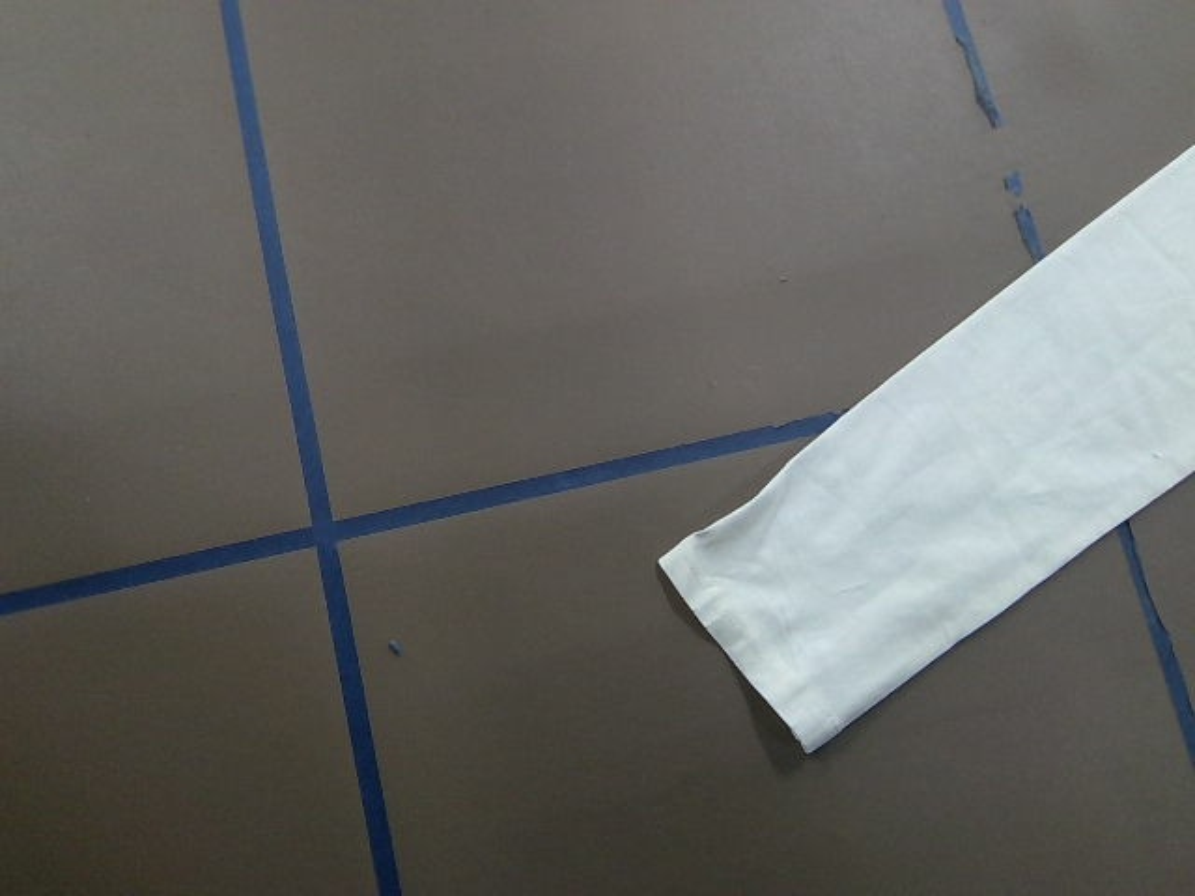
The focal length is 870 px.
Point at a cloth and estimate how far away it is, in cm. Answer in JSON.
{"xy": [1039, 424], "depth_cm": 45.7}
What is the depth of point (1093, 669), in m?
0.436
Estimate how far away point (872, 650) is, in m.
0.428
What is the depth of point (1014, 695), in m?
0.431
